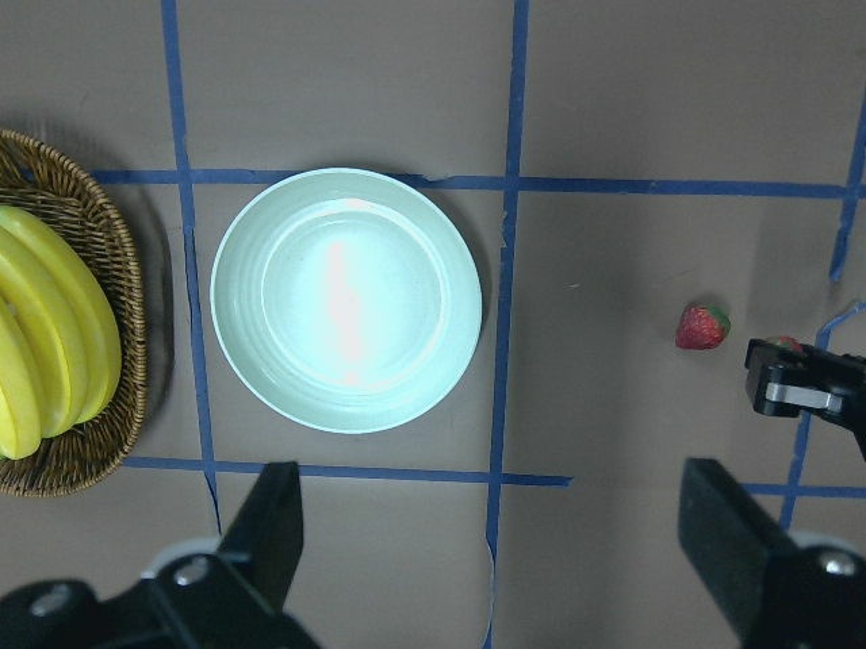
What's the fingertip-to-target distance if the target is the plate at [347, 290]? In cm, please. Digits only.
33.0
left or right of the jaws: the strawberry at [705, 325]
right
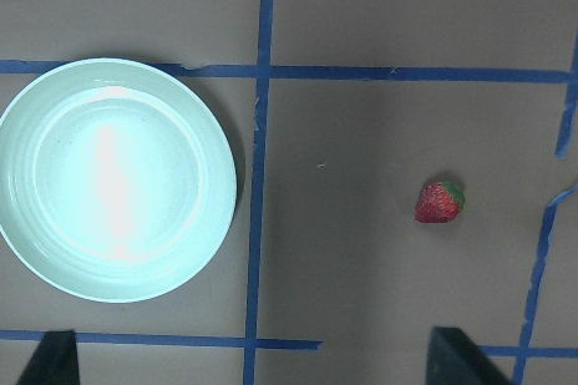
What's the fingertip-to-target distance if the target is the plate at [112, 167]? In cm, please. Digits only.
33.2
left or right of the jaws: the strawberry
right
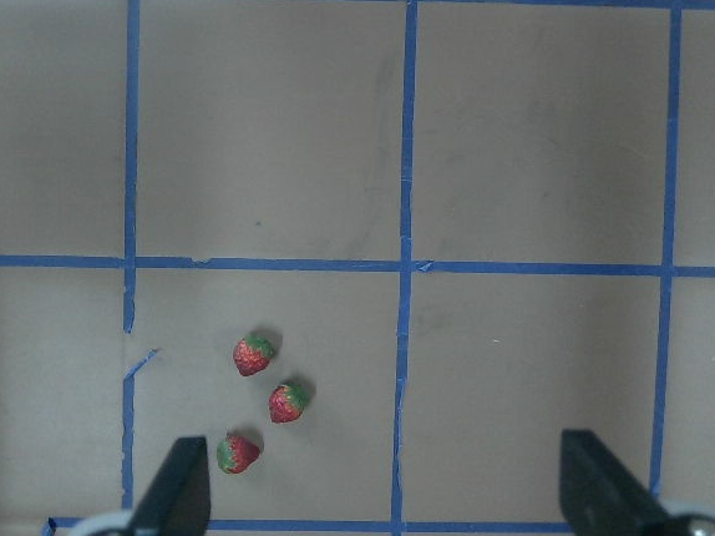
What's the fingertip-to-target distance if the target is the strawberry at [253, 352]? In cm, please. Digits only.
33.8
